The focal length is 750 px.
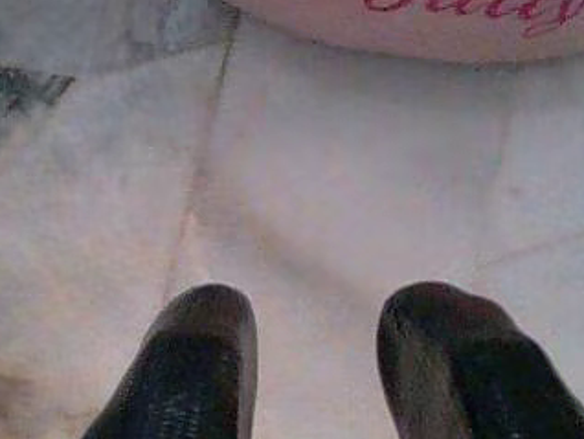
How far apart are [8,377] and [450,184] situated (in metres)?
0.44

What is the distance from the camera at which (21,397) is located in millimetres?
673

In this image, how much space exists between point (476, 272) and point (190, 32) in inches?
13.52

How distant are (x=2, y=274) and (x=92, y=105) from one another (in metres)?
0.18

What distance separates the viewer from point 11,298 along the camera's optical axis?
0.70m

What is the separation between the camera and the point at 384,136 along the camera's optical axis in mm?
665

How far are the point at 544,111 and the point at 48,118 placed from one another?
45.7cm

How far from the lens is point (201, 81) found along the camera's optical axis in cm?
70.1

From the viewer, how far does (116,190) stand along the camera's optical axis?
69.7cm

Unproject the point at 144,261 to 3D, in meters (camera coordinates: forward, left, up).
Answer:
(0.681, 0.136, -0.039)

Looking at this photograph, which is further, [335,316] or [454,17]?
[335,316]

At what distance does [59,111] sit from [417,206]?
1.159ft

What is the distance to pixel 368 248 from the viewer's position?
25.65 inches

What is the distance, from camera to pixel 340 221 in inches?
25.97

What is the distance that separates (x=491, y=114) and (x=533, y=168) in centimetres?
5.8

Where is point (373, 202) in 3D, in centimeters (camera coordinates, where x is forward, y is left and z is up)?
(65.7, -7.1, 1.4)

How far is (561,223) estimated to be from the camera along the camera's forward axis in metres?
0.63

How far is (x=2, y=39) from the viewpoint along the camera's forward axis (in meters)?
0.75

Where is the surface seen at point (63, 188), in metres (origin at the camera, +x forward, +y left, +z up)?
(0.707, 0.217, 0.029)
